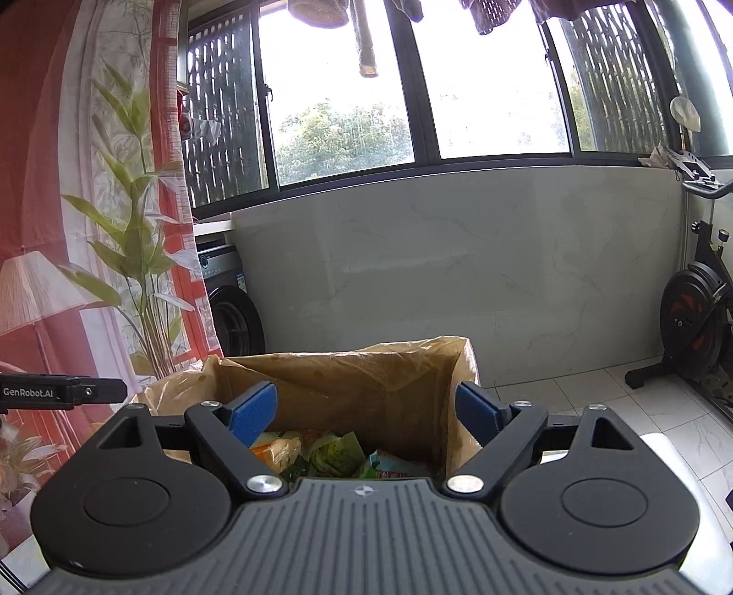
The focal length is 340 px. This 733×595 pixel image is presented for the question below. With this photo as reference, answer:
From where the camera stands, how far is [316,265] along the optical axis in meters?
1.485

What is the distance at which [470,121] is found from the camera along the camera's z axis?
1.356 metres

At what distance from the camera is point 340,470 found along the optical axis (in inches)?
11.79

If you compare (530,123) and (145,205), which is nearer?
(145,205)

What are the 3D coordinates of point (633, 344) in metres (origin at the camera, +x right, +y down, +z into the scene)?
(1.376, 0.216, 1.344)

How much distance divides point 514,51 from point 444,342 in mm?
1668

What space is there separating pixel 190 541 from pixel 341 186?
60.64 inches

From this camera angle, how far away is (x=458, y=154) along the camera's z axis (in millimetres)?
1406

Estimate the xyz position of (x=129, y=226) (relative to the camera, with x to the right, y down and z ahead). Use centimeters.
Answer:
(-50.8, -16.6, 60.6)

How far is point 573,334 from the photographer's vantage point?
1.398 m

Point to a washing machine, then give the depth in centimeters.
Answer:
[232,302], 132.4 centimeters

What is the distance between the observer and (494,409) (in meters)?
0.095

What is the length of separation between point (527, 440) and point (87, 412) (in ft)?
2.347

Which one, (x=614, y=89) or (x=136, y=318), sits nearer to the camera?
(x=136, y=318)

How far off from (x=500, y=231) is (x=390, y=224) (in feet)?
1.536

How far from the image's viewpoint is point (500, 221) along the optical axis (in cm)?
132.4

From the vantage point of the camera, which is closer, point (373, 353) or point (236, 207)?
point (373, 353)

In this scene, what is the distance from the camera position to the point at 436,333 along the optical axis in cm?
149.1
